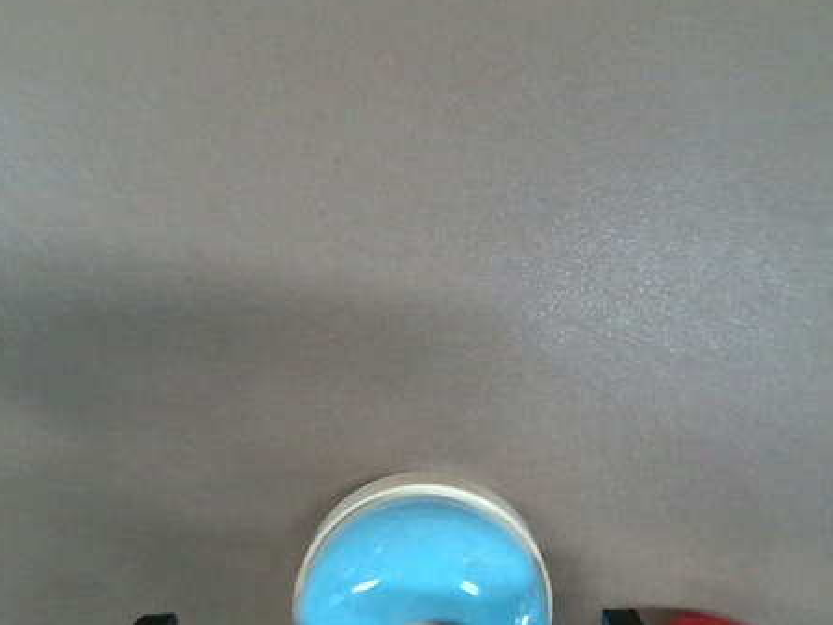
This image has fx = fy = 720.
### In 3D, how far are the fingertips from the bell at column 424, row 611? A rough figure will do.
roughly 22 mm

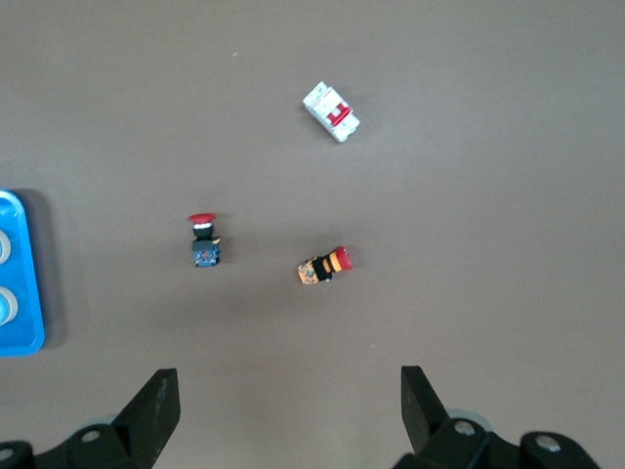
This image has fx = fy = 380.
### In 3D, how far are the fingertips from the red-and-white breaker at column 331, row 109? A rough figure will do.
roughly 399 mm

